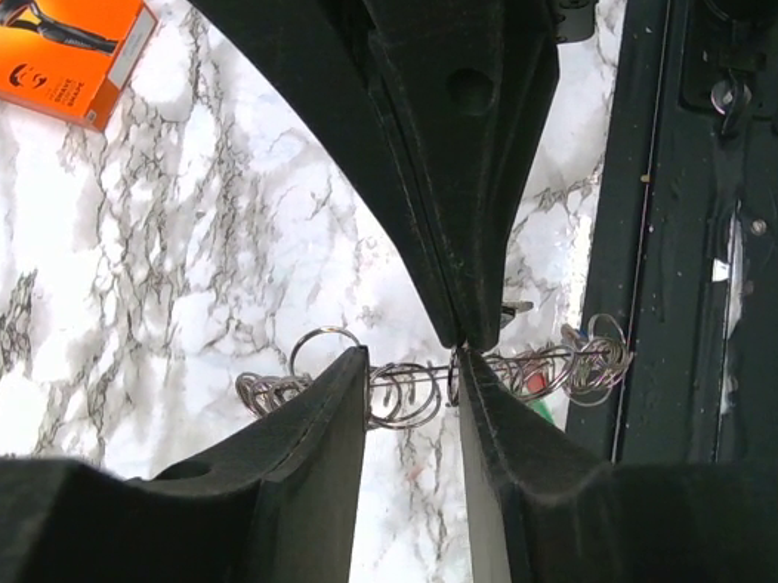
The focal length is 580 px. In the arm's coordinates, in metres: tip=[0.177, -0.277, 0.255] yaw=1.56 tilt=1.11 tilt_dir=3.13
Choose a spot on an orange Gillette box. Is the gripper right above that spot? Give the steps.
Orange Gillette box: pixel (53, 40)
Where the gripper would land: (427, 403)
Gap right in the picture ≈ -0.265 m
Gap up in the picture ≈ 0.251 m
Picture right, in the arm's axes = (cos(yaw), sin(yaw)) = (cos(1.56), sin(1.56)) = (0.011, 1.000)
Picture up, in the arm's axes = (-sin(yaw), cos(yaw)) = (-1.000, 0.011)
Move = gap right · picture right + gap up · picture up = -0.265 · (0.011, 1.000) + 0.251 · (-1.000, 0.011) = (-0.254, -0.262) m
Target = tip + move = (0.177, -0.277) + (-0.254, -0.262) = (-0.077, -0.539) m
Distance to move = √((-0.254)² + (-0.262)²) = 0.365 m
Lined up (within 0.02 m)? 0.365 ≥ 0.02, so no
